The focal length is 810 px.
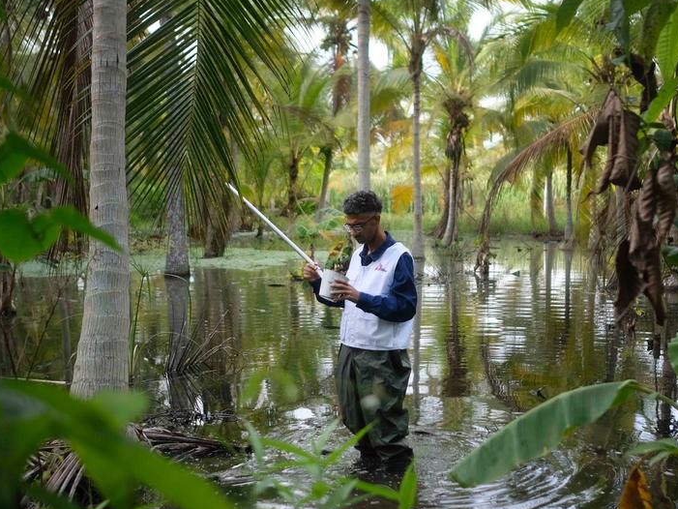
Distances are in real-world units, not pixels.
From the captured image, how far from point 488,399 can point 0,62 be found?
4.15 metres

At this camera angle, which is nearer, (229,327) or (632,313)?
(632,313)

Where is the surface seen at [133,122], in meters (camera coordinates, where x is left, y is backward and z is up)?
(1.23, -4.94, 0.79)

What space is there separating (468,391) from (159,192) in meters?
2.98

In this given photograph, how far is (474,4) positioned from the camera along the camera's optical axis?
21.5 metres

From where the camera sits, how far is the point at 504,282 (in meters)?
16.2

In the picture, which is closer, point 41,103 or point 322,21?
point 41,103

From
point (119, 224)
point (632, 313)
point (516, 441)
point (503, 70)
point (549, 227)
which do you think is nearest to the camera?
point (516, 441)

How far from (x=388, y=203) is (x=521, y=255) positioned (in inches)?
1117

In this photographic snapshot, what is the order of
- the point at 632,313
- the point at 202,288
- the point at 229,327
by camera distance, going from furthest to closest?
the point at 202,288 → the point at 229,327 → the point at 632,313

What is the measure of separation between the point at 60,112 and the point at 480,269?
1449cm

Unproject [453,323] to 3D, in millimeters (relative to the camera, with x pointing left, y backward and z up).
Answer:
(-1475, -10422, -893)

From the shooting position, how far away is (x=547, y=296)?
44.1 feet

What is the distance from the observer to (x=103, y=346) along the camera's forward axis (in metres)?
4.03

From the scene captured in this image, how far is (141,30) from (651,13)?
3421mm

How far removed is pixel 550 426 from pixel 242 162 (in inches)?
953

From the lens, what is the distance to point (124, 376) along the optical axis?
13.5 feet

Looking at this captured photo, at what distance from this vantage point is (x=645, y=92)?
301cm

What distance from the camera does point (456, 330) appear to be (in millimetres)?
9853

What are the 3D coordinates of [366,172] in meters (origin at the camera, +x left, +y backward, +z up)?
(-0.50, -14.82, 1.49)

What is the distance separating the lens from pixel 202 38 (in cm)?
506

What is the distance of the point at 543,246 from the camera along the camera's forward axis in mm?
31373

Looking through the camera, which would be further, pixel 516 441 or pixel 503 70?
pixel 503 70
